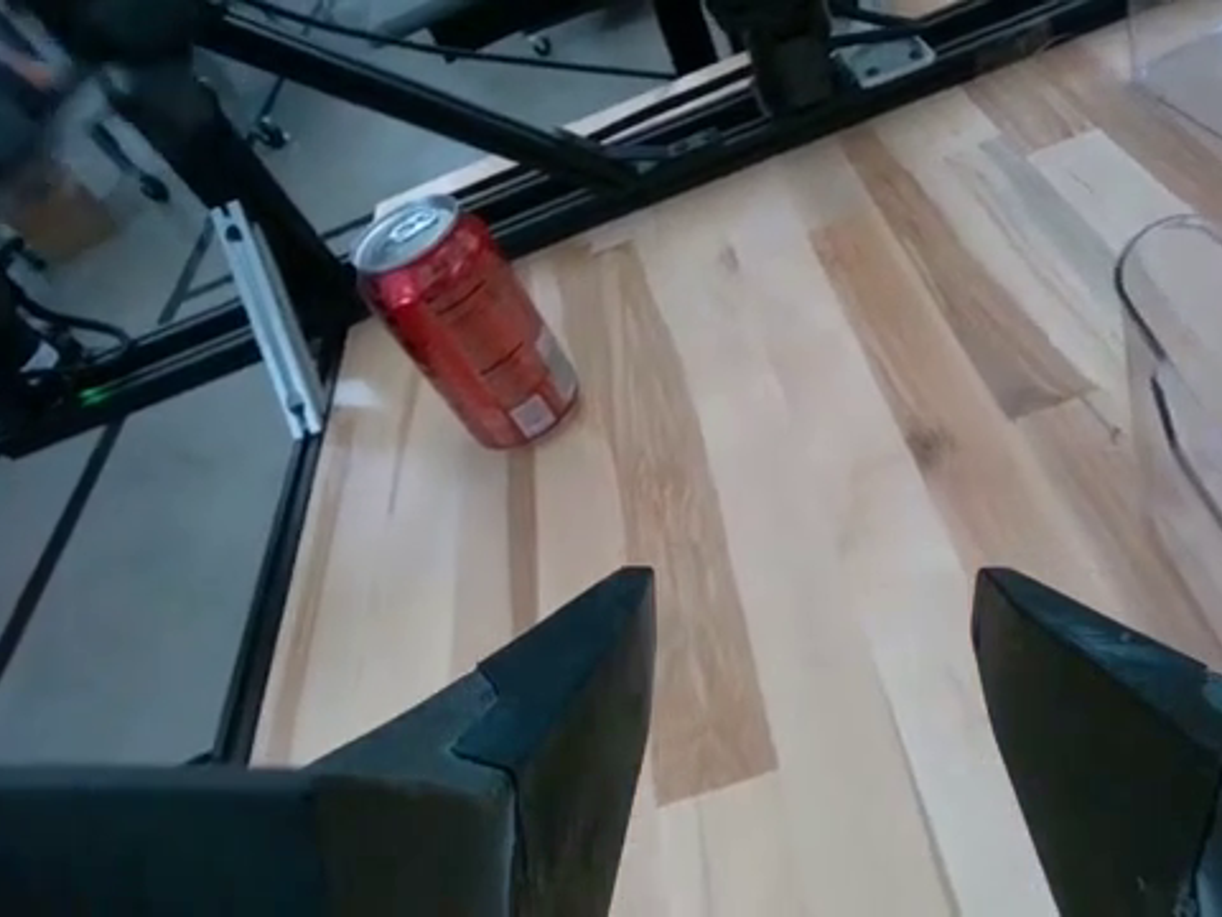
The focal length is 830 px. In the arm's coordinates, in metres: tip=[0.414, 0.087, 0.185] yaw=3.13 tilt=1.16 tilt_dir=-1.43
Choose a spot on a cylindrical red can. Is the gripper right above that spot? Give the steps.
Cylindrical red can: at (444, 291)
Spot straight below the gripper: below the picture
Gap right in the picture ~ -0.171 m
Gap up in the picture ~ 0.248 m
Picture right, in the arm's axes = (cos(yaw), sin(yaw)) = (cos(3.13), sin(3.13)) = (-1.000, 0.012)
Picture up, in the arm's axes = (-sin(yaw), cos(yaw)) = (-0.012, -1.000)
Move = gap right * picture right + gap up * picture up = -0.171 * (-1.000, 0.012) + 0.248 * (-0.012, -1.000) = (0.168, -0.250) m
Target = tip + move = (0.414, 0.087) + (0.168, -0.250) = (0.582, -0.163) m
Length of the move = sqrt(0.168**2 + (-0.250)**2) = 0.301 m
Lined up (within 0.02 m)? 0.301 >= 0.02, so no
